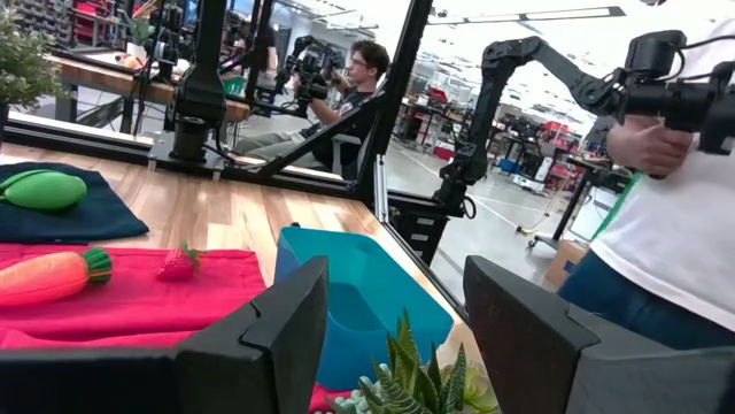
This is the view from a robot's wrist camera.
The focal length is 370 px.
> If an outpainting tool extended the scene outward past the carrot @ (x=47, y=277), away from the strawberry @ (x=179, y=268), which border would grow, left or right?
left
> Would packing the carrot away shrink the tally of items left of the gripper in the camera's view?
yes
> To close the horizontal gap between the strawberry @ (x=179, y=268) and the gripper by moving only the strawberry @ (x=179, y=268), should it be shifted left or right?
right
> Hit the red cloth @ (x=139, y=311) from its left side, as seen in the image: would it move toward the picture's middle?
yes
